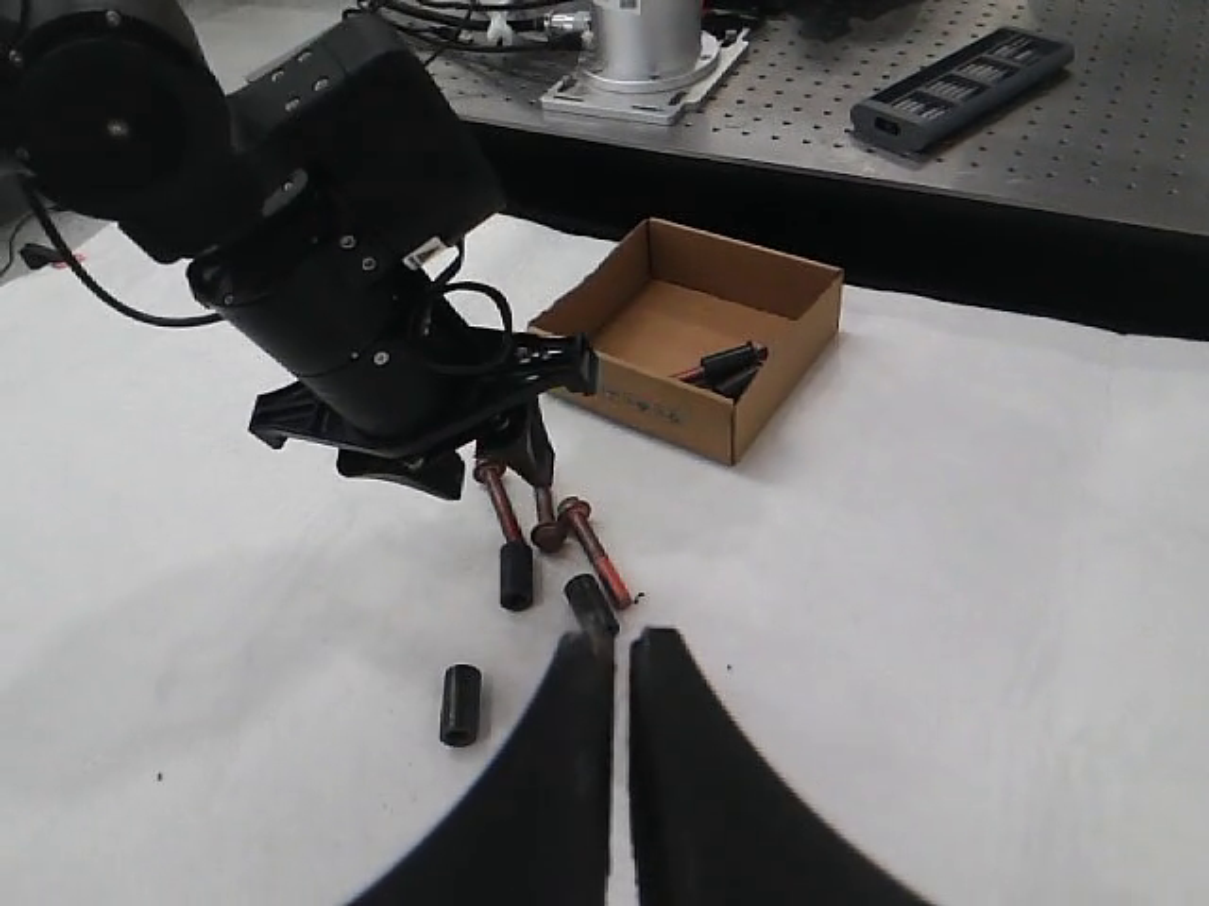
- Compare the depth of the sleeved bolt at (728, 365) and the white-covered table at (983, 531). Which is farther? Reply in plain English.
- The sleeved bolt is further away.
- What's the actual width across the open cardboard box at (652, 401)? I need it in cm. Reply in plain English.
- About 16.1cm, judging by the image.
- How long would a straight line from the sleeved bolt at (728, 365) to the white-covered table at (983, 531) be? I need it in cm. Reply in plain English.
- Close to 17.4cm.
- Depth reading at the open cardboard box at (652, 401)? I need it in cm. Reply in plain English.
- Roughly 54.1cm from the viewpoint.
